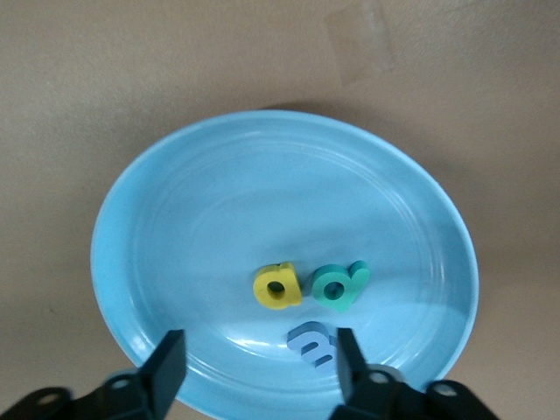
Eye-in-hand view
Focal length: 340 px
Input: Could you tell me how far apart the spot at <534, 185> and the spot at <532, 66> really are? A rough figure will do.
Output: Measured in 3D, the distance from the spot at <534, 185> to the spot at <532, 66> is 5 centimetres.
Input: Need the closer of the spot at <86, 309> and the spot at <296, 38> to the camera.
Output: From the camera's viewpoint, the closer of the spot at <86, 309> and the spot at <296, 38> is the spot at <296, 38>.
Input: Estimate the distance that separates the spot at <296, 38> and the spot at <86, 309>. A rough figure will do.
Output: As the crow flies, the spot at <296, 38> to the spot at <86, 309> is 21 centimetres.
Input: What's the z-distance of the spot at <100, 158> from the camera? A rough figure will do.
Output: Looking through the camera, the spot at <100, 158> is about 18 centimetres away.
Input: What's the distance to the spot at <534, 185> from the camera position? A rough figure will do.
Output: From the lens, the spot at <534, 185> is about 16 centimetres away.
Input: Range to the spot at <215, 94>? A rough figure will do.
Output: The spot at <215, 94> appears at a camera distance of 16 centimetres.
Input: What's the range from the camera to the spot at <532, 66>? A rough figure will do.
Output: The spot at <532, 66> lies at roughly 14 centimetres from the camera.
